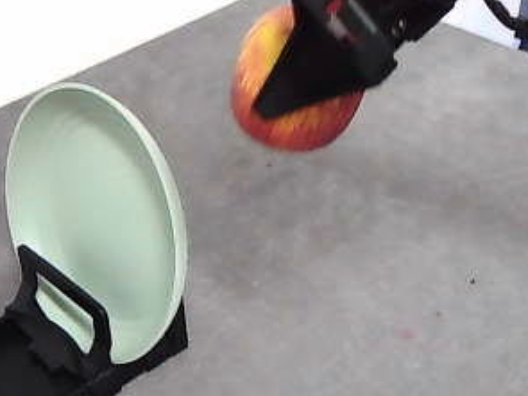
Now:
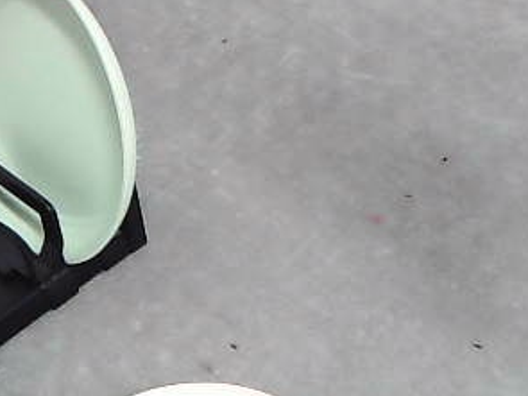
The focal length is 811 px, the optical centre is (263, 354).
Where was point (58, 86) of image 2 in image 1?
[117, 202]
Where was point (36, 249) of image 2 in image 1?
[85, 349]
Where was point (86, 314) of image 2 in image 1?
out of view
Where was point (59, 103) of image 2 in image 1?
[118, 217]
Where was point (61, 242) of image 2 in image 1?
[110, 343]
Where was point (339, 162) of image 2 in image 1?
[372, 279]
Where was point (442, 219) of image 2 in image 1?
[470, 337]
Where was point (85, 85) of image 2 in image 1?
[143, 202]
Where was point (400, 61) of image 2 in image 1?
[431, 190]
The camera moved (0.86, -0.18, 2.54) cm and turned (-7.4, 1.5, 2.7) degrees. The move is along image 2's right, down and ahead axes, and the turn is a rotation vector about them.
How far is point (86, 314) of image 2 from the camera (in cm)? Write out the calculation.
Match in image 1: out of view, so can't triangulate
Depth by eye ≈ 57.4 cm
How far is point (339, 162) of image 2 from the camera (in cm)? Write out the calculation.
Match in image 1: (372, 279)
Lens distortion: small
Corrected for the turn = (372, 279) rotated by (7.4, -1.5, -2.7) degrees = (346, 167)
Disparity in x = 346 - 339 = 7 px, too small to triangulate
Depth by eye ≈ 65.8 cm
